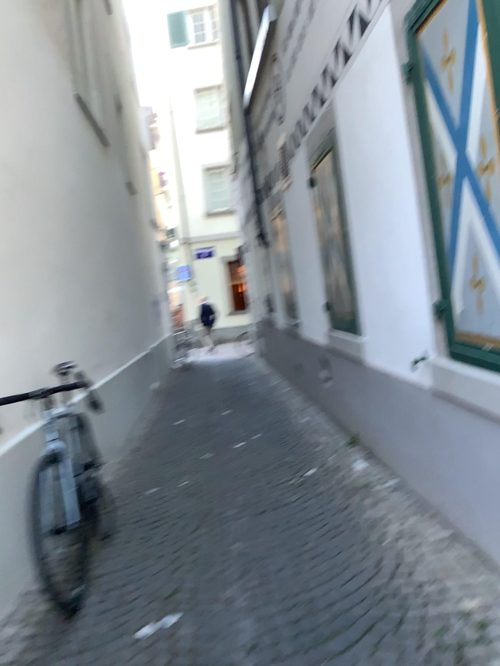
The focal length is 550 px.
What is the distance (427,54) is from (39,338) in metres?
2.65

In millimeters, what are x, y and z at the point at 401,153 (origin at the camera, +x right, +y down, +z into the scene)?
(724, -820, 2635)

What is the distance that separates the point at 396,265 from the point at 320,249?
1.76m

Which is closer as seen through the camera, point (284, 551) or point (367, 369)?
point (284, 551)

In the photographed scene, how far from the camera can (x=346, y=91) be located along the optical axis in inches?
135

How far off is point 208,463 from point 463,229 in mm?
3074

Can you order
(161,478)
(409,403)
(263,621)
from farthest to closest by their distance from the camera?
(161,478) > (409,403) > (263,621)

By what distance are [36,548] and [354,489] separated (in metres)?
1.89

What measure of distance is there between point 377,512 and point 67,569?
165cm

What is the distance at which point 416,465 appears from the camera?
3.05 meters

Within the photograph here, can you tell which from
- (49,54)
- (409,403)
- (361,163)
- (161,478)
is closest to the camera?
(409,403)

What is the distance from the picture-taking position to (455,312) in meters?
2.34

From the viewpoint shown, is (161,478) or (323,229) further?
(323,229)

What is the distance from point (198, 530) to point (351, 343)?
5.88 ft

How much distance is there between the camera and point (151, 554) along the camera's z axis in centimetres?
298

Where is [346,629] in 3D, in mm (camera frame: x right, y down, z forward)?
(369, 1152, 2098)

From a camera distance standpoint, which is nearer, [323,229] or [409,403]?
[409,403]

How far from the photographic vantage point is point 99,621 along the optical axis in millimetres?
2346

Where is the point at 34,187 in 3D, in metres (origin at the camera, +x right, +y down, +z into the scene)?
(-1.41, -0.91, 3.62)

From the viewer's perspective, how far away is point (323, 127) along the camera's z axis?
4223mm

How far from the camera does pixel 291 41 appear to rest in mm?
4711

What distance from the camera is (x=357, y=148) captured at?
3.37 m

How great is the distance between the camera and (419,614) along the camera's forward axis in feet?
6.90
